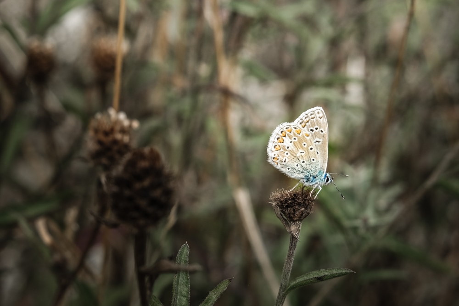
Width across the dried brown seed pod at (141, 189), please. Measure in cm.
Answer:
Best guess: 1.5 cm.
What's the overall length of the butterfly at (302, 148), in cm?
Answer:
It comes to about 1.9 cm.
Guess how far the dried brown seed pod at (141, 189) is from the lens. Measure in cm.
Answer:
Approximately 11.8 cm.
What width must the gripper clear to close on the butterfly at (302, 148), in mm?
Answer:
14 mm wide.
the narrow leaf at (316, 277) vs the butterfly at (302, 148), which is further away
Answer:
The butterfly is further.
